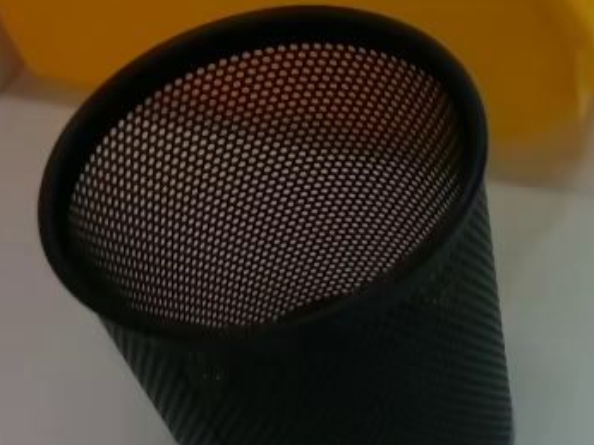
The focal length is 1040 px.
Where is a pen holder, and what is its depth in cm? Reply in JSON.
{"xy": [306, 356], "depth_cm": 17.4}
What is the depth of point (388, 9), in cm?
28.3
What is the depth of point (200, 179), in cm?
23.6
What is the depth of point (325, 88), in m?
0.226
